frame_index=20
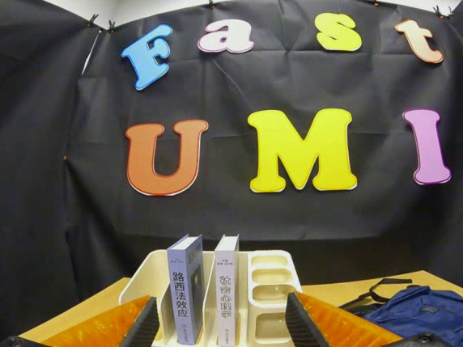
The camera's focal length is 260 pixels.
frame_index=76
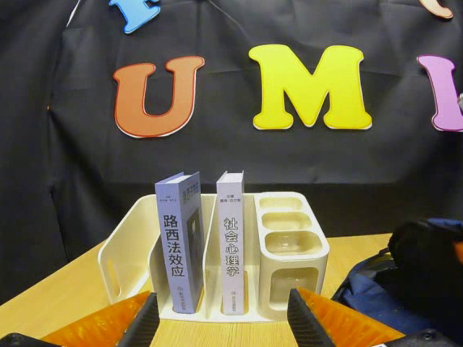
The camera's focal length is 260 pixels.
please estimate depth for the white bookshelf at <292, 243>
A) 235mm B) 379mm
B
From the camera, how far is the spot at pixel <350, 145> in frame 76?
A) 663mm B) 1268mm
A
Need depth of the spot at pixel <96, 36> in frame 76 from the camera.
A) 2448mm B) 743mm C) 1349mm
B
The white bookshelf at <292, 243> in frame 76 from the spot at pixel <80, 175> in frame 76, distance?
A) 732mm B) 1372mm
A
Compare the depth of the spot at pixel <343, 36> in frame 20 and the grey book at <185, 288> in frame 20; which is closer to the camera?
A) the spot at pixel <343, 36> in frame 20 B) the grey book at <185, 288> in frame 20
B
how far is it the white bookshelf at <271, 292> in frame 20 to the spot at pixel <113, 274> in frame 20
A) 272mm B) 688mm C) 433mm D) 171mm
B
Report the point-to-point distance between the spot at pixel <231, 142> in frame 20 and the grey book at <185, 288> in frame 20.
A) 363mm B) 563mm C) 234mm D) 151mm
B
